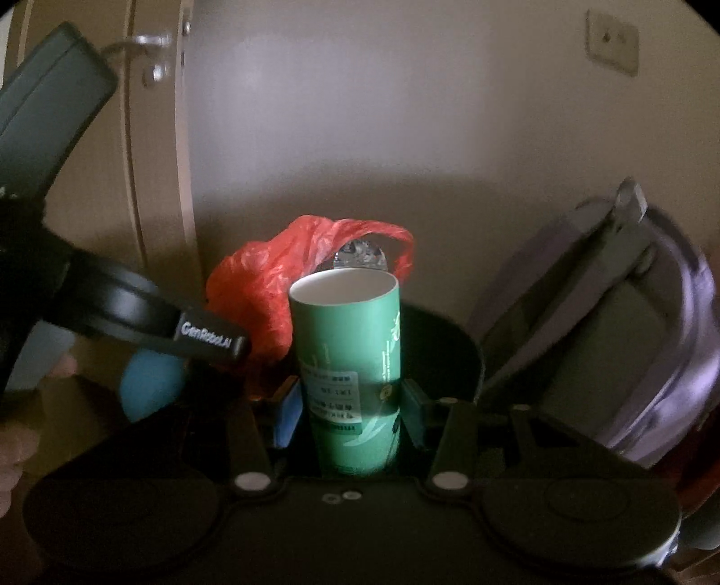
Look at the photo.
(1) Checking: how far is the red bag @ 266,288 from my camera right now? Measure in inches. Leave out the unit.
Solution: 8.4
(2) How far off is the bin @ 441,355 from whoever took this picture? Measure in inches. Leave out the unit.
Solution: 11.3
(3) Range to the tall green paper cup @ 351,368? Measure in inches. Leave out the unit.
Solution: 4.6
